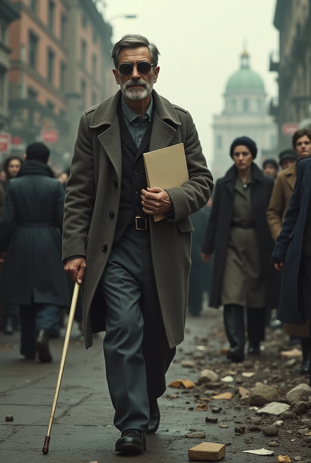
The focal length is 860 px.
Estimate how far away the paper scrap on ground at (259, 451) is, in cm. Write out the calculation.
Edge pixels: (243, 450), (273, 453)
Real size: about 15.4 cm
Size in the image = sqrt((273 - 243)^2 + (453 - 450)^2) = 30 px
Distance = focal length * real size / size in the image = 860 * 15.4 / 30 = 441.5 cm
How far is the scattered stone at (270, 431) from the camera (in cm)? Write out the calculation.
Edge pixels: (261, 430), (278, 430)
Real size: about 9.5 cm
Size in the image = 278 - 261 = 17 px
Distance = focal length * real size / size in the image = 860 * 9.5 / 17 = 480.6 cm
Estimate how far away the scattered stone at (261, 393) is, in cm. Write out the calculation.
Edge pixels: (249, 395), (278, 395)
Real size: about 20.0 cm
Size in the image = 278 - 249 = 29 px
Distance = focal length * real size / size in the image = 860 * 20.0 / 29 = 593.1 cm
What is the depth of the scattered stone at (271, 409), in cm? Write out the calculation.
Edge pixels: (256, 411), (289, 406)
Real size: about 21.9 cm
Size in the image = sqrt((289 - 256)^2 + (411 - 406)^2) = 33 px
Distance = focal length * real size / size in the image = 860 * 21.9 / 33 = 570.7 cm
